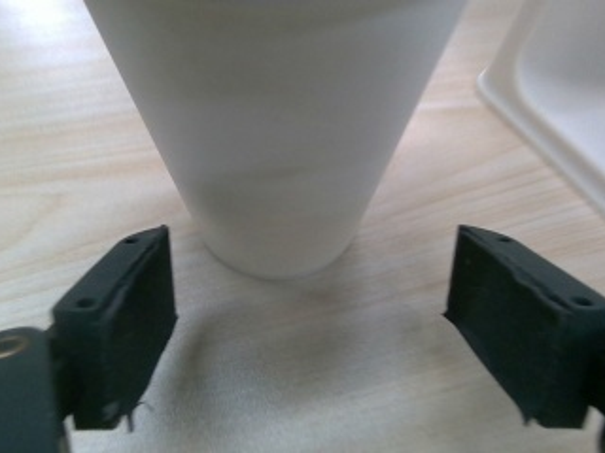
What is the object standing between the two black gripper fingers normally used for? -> Holding drinks
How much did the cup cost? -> I can't tell what the cup cost from the photo.
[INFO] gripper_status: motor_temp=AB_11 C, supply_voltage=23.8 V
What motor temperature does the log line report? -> AB_11 C
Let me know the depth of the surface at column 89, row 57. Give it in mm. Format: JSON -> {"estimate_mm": 188}
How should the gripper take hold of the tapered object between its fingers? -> Close the fingers gently and evenly on both sides so it isn't crushed or tipped over.
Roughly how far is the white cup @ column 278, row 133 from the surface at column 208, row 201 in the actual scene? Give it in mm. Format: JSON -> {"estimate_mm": 32}
